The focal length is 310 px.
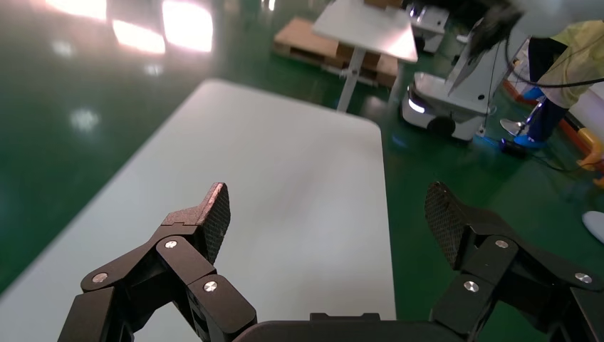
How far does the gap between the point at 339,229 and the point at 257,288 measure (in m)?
0.221

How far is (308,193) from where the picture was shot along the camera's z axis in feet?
2.287

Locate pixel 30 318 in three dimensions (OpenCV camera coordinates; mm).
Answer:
(-351, 186, 397)

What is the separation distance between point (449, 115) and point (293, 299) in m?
1.859

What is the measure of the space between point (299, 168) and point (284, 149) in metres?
0.071

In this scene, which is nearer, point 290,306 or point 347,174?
point 290,306

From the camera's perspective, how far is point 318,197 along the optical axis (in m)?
0.699

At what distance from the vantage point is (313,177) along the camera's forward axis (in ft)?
2.427

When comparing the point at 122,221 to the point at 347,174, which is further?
the point at 347,174

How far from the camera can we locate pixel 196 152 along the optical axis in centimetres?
68.1

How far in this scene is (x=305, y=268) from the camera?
0.568m

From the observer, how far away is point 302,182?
718 millimetres

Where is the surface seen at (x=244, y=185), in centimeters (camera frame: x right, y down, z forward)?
(-12.4, 2.3, 65.9)

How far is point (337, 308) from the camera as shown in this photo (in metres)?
0.534

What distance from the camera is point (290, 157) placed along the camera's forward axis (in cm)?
76.7

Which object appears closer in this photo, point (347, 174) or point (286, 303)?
point (286, 303)

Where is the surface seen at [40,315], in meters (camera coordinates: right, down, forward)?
(-0.344, 0.184, 0.403)

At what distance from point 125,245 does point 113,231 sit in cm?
3.2

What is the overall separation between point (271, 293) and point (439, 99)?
5.979 feet

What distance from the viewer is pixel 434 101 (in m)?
1.963

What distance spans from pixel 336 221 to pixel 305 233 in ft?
0.265
